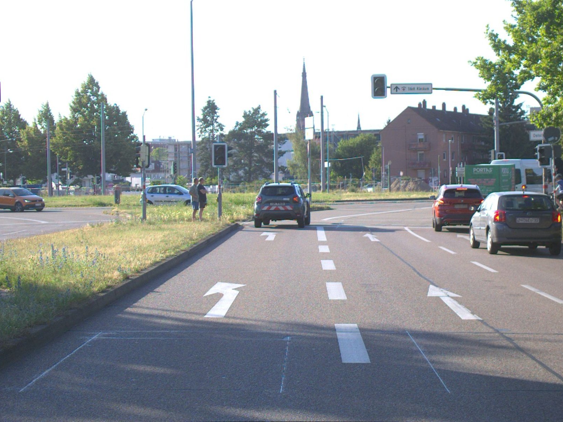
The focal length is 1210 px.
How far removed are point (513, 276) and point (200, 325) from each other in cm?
917

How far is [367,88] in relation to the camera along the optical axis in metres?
50.4

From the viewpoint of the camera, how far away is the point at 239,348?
461 inches

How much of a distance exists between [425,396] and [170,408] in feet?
6.42

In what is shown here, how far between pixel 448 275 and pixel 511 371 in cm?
1101

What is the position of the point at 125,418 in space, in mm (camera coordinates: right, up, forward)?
(-1066, -1404, 8220)

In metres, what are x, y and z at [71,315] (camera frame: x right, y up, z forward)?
(-2.26, -1.12, 13.01)

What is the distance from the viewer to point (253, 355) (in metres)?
11.2

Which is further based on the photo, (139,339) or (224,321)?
(224,321)

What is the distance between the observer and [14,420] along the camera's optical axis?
8.11 meters

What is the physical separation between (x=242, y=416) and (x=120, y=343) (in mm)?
3943

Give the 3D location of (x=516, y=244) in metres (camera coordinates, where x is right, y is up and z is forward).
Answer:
(5.43, -0.77, 27.81)

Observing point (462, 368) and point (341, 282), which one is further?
point (341, 282)

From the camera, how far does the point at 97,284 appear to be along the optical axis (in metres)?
16.1

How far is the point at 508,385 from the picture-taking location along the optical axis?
952 cm

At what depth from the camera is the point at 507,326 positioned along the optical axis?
13.8 m

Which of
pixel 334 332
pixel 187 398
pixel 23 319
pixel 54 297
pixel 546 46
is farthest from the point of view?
pixel 546 46

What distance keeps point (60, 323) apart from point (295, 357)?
2542 millimetres

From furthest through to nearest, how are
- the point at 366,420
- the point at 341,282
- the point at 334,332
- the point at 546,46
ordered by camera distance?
the point at 546,46
the point at 341,282
the point at 334,332
the point at 366,420

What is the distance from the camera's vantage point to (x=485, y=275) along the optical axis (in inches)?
832

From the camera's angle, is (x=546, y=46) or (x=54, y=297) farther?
(x=546, y=46)

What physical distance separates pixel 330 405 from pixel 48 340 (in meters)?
3.82

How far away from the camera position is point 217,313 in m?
14.8
